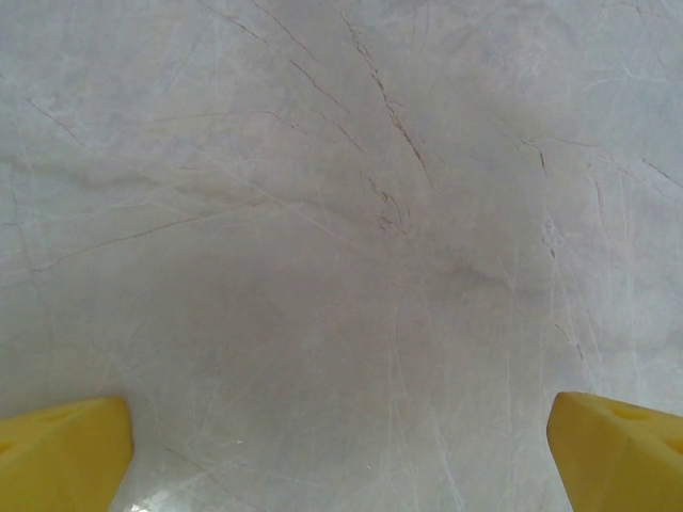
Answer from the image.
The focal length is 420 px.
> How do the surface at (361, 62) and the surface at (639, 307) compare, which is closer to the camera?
the surface at (361, 62)
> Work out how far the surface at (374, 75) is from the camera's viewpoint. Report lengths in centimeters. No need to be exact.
approximately 11 cm
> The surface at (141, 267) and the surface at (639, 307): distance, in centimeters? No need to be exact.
approximately 15 cm
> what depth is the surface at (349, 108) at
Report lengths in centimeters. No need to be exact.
approximately 11 cm
